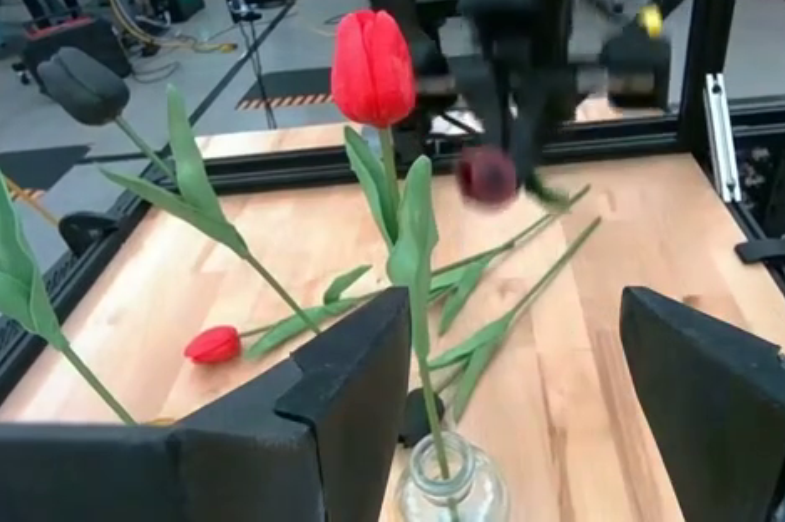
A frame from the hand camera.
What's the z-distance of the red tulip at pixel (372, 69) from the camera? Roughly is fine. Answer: Approx. 0.22 metres.
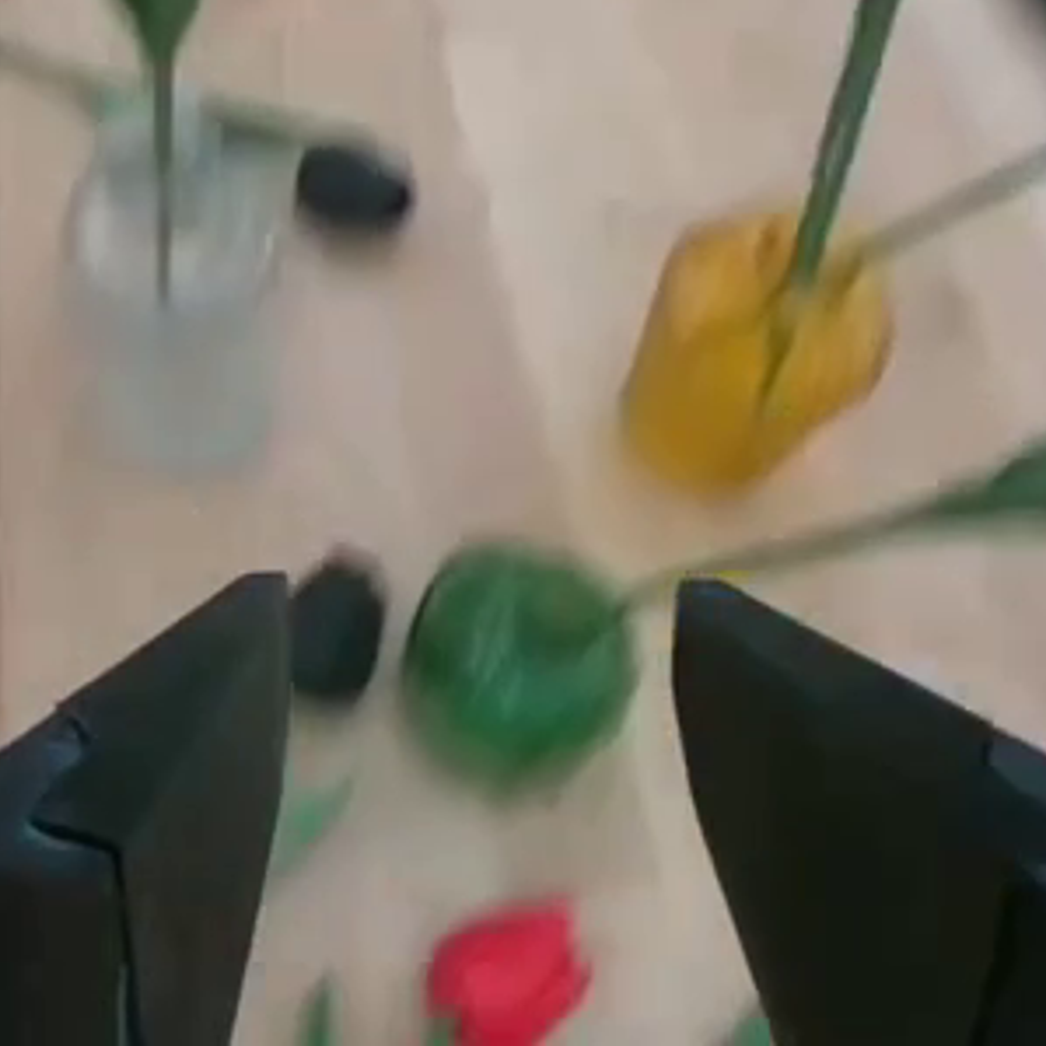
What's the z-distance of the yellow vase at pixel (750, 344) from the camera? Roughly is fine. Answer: Approx. 0.33 metres.
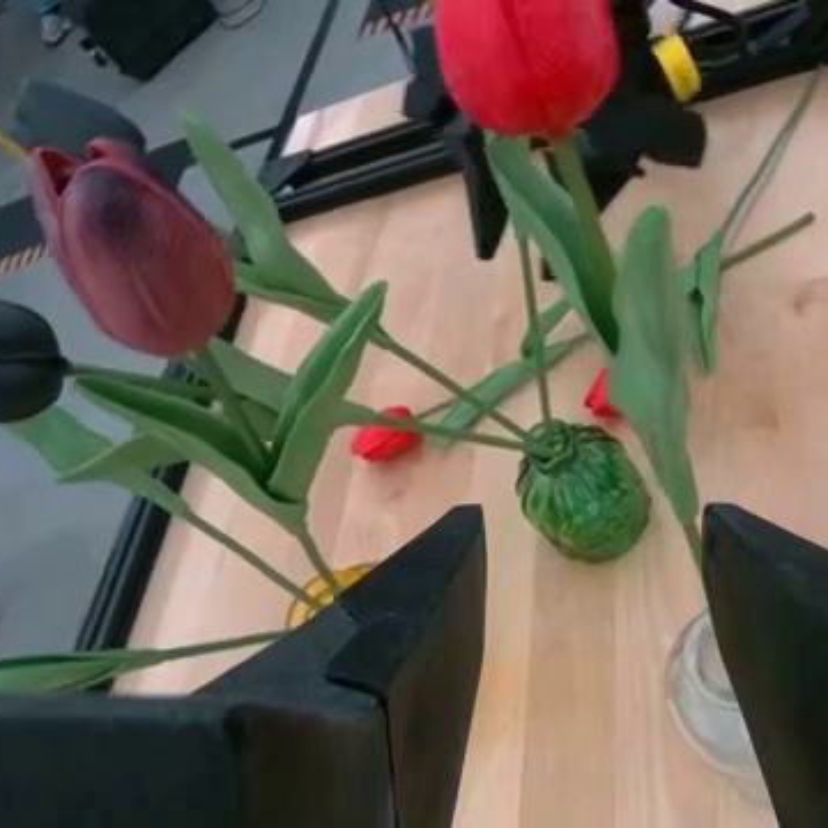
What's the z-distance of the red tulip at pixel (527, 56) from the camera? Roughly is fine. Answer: Approx. 0.14 metres.
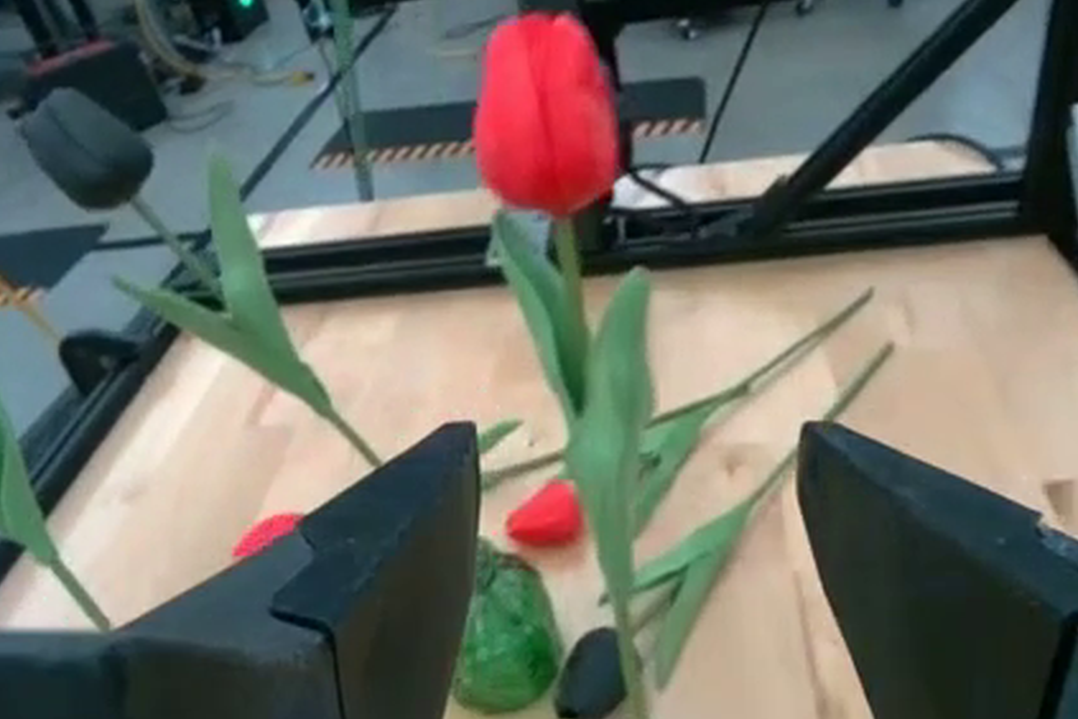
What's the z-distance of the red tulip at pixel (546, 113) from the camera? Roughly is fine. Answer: Approx. 0.19 metres.
